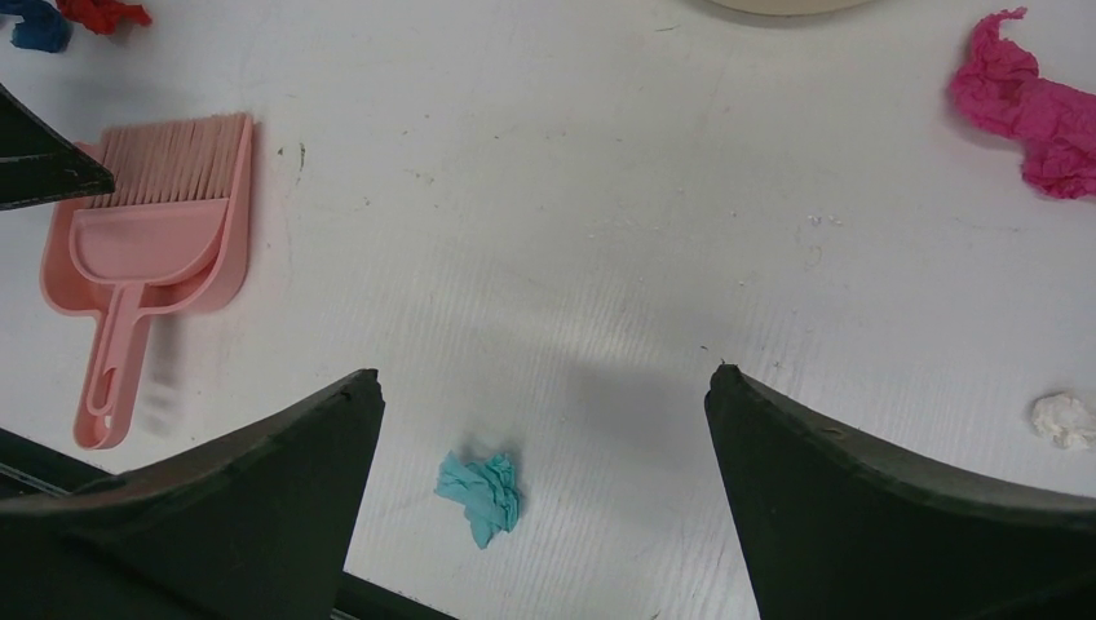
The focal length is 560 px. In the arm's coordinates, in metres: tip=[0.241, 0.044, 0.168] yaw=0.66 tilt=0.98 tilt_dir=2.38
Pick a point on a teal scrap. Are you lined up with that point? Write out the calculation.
Teal scrap: pixel (481, 495)
Spot straight below the gripper: (602, 369)
Gap right in the picture ≈ -0.060 m
Gap up in the picture ≈ -0.065 m
Picture right, in the arm's axes = (cos(yaw), sin(yaw)) = (cos(0.66), sin(0.66)) = (0.790, 0.613)
Picture up, in the arm's axes = (-sin(yaw), cos(yaw)) = (-0.613, 0.790)
Move = gap right × picture right + gap up × picture up = -0.060 × (0.790, 0.613) + (-0.065) × (-0.613, 0.790) = (-0.008, -0.088) m
Goal = tip + move = (0.241, 0.044) + (-0.008, -0.088) = (0.233, -0.044) m
Distance to move = √((-0.008)² + (-0.088)²) = 0.088 m
Lined up (within 0.02 m)? 0.088 ≥ 0.02, so no
